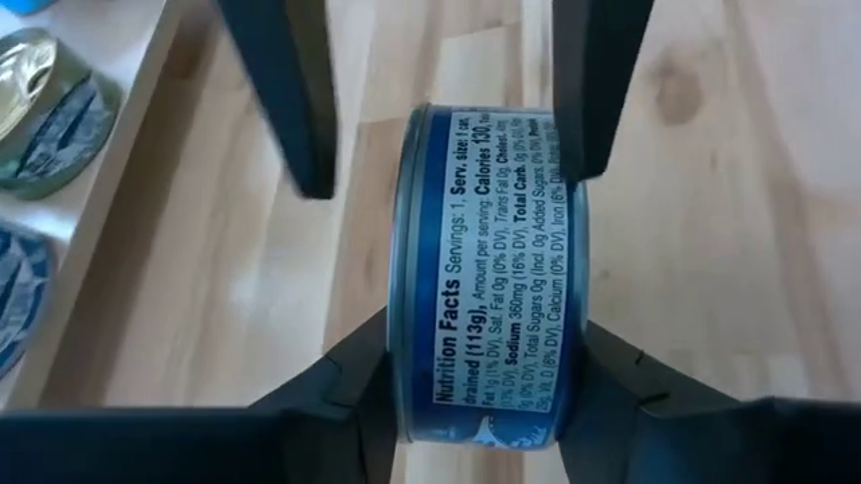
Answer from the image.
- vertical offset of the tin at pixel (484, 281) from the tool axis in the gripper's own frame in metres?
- 0.026 m up
